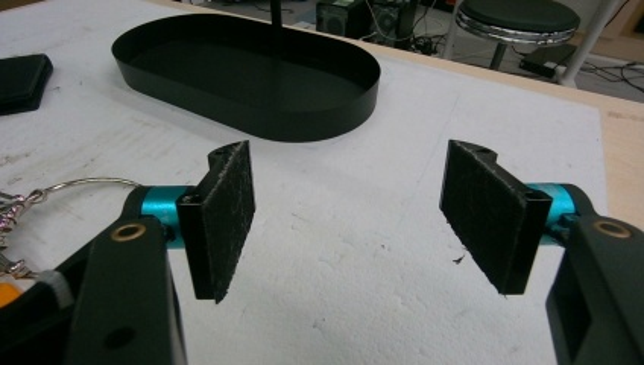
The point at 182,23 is 2.3 centimetres above the table.
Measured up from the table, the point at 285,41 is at 1.8 centimetres.
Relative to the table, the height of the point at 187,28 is 1.6 centimetres.
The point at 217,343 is 0.0 centimetres above the table.
